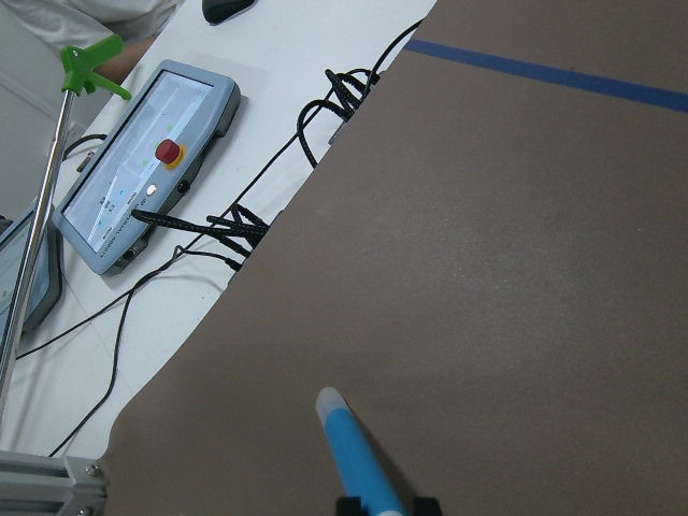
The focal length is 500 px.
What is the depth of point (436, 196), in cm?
29.6
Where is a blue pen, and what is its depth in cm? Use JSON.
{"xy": [361, 475], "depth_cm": 18.9}
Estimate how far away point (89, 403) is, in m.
0.56
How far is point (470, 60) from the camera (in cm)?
32.9
